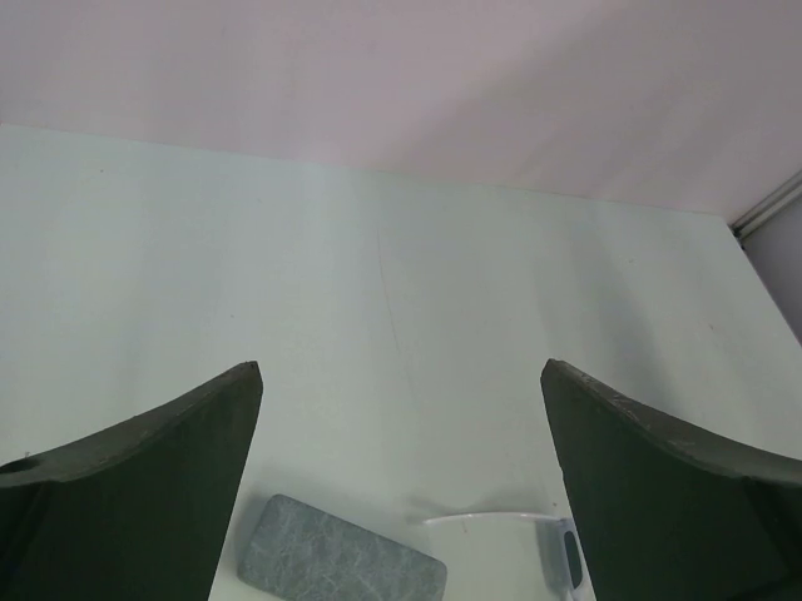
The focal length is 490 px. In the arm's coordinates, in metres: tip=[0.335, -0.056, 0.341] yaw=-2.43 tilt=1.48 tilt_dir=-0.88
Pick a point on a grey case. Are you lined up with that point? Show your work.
Grey case: at (305, 554)
Going straight down, the gripper lands at: (298, 528)
Gap right in the picture ~ 0.008 m
Gap up in the picture ~ -0.019 m
Picture right, in the arm's axes = (cos(yaw), sin(yaw)) = (cos(-2.43), sin(-2.43)) = (-0.757, -0.653)
Picture up, in the arm's axes = (-sin(yaw), cos(yaw)) = (0.653, -0.757)
Move = gap right * picture right + gap up * picture up = 0.008 * (-0.757, -0.653) + (-0.019) * (0.653, -0.757) = (-0.018, 0.009) m
Goal = tip + move = (0.335, -0.056) + (-0.018, 0.009) = (0.317, -0.047) m
Distance to move = sqrt((-0.018)**2 + 0.009**2) = 0.02012 m
Lined up (within 0.02 m)? 0.02012 >= 0.02, so no
